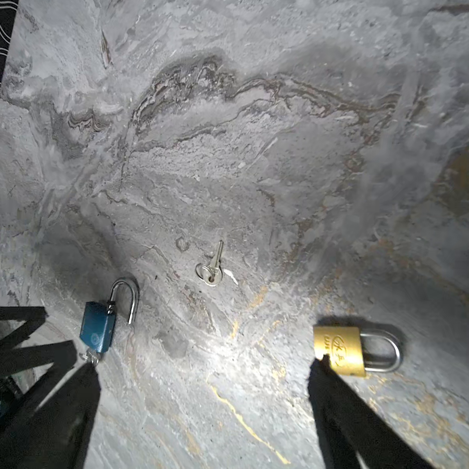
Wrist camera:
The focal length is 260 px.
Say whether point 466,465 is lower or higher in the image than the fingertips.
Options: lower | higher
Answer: lower
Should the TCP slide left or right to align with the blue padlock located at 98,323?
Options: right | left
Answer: left
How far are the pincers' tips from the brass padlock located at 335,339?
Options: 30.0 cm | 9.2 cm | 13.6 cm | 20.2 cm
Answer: 9.2 cm
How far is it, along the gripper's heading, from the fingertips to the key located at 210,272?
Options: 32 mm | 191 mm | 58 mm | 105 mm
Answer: 105 mm
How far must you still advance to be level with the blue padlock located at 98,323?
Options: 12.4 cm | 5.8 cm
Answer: 12.4 cm
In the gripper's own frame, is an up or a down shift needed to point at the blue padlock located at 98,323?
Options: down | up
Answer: down
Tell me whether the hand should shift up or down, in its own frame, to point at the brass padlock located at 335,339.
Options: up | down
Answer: down
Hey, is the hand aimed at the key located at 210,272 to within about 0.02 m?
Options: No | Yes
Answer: No
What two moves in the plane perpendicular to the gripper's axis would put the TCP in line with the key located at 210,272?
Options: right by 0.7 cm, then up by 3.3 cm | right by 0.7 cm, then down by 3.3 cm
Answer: right by 0.7 cm, then down by 3.3 cm
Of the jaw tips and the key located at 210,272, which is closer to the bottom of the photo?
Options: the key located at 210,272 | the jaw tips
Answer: the jaw tips
